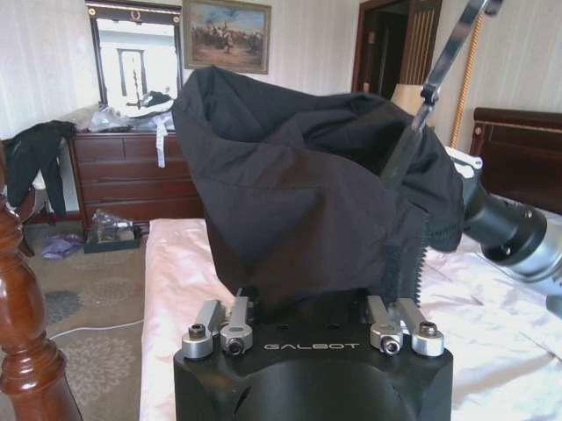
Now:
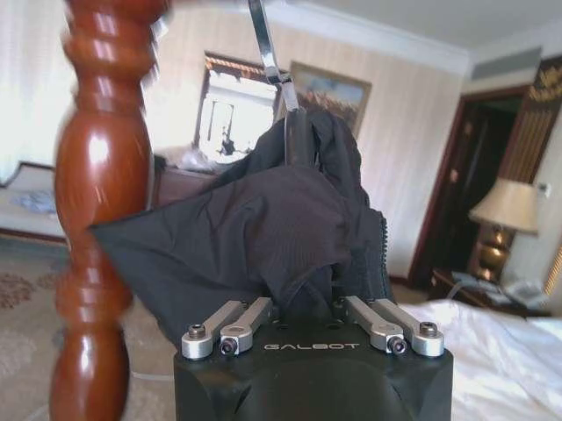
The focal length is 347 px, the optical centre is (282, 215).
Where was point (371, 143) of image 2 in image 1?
[283, 68]
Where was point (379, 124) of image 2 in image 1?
[287, 48]
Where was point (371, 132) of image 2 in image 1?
[281, 57]
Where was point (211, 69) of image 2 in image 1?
[96, 16]
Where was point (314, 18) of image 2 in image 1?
out of view
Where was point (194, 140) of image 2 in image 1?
[100, 98]
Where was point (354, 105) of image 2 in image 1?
[259, 33]
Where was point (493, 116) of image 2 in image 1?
[392, 21]
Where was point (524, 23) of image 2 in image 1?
out of view
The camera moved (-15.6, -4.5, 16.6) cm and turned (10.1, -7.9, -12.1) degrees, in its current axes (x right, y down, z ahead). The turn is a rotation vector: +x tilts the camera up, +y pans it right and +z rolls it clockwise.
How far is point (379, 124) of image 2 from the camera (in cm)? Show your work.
In image 1: (287, 48)
Lens distortion: small
With the camera's turn undone = (287, 48) rotated by (-10.1, 7.9, 12.1) degrees = (360, 125)
Disparity in x = 360 − 379 = -19 px
Pixels from centre = 360 − 282 = 78 px
Depth = (focal length × move right − pixels from centre × move ahead) / disparity = (347 × (-15.6) − 78 × 16.6) / (-19) = (-5413.2 − 1294.8) / (-19) = -6708 / (-19) = 353.1 cm
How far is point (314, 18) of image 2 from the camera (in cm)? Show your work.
In image 1: out of view, so can't triangulate
Depth by eye ≈ 316.4 cm
